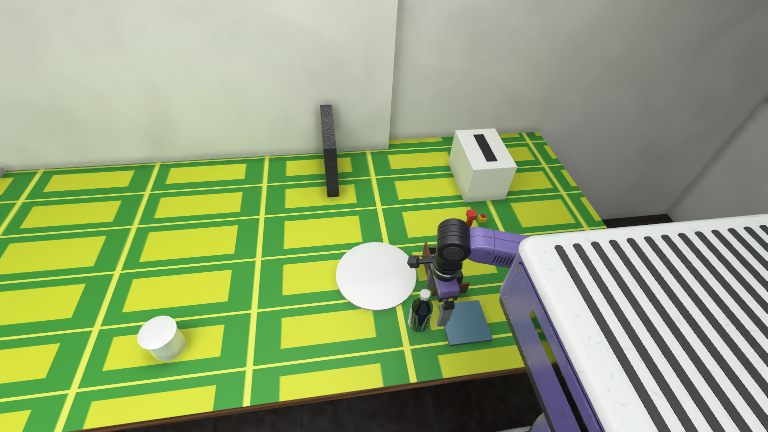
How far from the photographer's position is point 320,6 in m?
1.33

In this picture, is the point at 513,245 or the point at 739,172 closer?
the point at 513,245

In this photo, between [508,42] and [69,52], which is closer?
[69,52]

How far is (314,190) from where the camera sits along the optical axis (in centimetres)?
161.9

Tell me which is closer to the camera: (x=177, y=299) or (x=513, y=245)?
(x=513, y=245)

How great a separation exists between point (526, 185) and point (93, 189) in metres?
1.82

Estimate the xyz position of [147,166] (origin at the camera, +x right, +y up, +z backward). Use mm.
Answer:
(-1030, 216, -1674)

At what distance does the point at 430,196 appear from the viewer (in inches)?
64.01

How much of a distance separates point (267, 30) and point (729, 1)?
1904mm

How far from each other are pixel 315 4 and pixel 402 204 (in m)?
0.79

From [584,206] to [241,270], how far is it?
54.84 inches

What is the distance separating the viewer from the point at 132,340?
114.9 cm

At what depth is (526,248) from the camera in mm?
539

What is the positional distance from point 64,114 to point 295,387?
1.37 meters

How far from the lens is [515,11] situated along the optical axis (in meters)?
1.52

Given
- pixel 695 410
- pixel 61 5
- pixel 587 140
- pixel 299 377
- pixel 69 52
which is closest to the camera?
pixel 695 410

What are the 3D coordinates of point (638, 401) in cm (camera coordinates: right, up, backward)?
(26.7, -19.4, -40.3)

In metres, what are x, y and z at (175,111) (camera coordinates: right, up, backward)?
(-0.833, 0.417, -1.535)

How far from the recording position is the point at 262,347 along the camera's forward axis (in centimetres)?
115.3

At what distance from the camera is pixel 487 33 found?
61.63 inches

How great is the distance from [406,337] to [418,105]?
1.06 metres

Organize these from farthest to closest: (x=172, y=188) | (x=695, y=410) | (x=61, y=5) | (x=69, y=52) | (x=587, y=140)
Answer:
(x=587, y=140), (x=172, y=188), (x=69, y=52), (x=61, y=5), (x=695, y=410)

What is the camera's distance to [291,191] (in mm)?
1609
